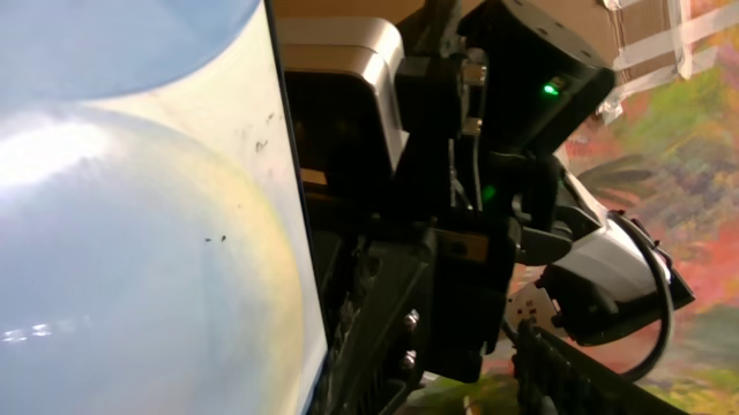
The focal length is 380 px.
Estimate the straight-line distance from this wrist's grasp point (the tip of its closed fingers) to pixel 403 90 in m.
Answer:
0.065

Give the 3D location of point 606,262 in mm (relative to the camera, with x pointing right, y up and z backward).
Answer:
(201, -46, -317)

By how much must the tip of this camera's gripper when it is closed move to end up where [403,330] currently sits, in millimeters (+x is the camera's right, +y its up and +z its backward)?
(11, -2, -14)

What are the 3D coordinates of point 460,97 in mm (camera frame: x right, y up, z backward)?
(24, 29, -99)

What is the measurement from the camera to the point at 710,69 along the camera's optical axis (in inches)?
33.09

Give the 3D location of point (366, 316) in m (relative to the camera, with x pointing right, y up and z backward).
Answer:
(-0.001, -0.029, -0.101)

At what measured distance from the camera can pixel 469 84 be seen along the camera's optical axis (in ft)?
0.340

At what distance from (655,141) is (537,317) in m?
0.802

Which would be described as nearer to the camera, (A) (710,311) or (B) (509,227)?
(B) (509,227)

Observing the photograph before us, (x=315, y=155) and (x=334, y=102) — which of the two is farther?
(x=315, y=155)

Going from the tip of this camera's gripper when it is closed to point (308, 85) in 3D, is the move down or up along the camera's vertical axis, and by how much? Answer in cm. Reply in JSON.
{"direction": "up", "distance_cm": 6.5}

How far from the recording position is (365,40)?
9.0 cm

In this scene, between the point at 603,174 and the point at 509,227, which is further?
the point at 603,174

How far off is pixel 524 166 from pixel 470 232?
7.7cm

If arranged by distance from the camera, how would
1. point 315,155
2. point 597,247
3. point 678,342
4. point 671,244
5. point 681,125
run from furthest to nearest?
point 678,342 > point 671,244 > point 681,125 > point 597,247 > point 315,155

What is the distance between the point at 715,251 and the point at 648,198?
1.098ft

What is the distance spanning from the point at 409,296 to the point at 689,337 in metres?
1.746

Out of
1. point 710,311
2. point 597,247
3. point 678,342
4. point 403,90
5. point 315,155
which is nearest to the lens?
point 403,90

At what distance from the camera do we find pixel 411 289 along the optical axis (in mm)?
109

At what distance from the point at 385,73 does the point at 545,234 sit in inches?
6.58

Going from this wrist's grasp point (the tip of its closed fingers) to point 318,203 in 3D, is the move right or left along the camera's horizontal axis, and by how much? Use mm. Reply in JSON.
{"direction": "left", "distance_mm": 18}

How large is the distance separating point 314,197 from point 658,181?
3.870 ft

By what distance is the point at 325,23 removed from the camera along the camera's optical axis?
97 millimetres

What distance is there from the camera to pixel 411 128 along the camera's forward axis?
4.19 inches

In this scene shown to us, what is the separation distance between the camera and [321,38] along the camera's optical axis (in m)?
0.094

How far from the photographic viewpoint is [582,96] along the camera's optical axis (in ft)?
0.560

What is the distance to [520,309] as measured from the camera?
426mm
